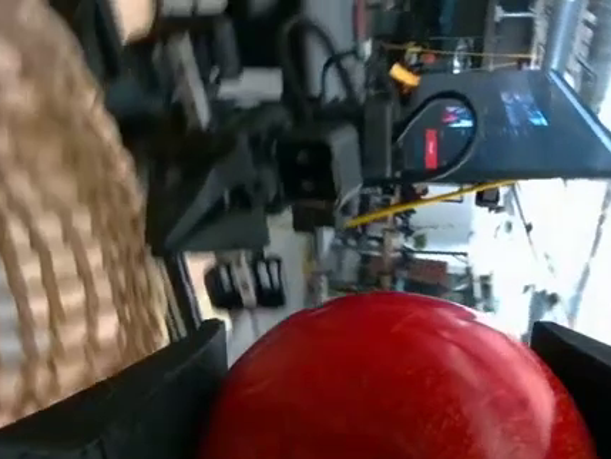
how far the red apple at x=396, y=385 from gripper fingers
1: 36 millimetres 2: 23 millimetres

1

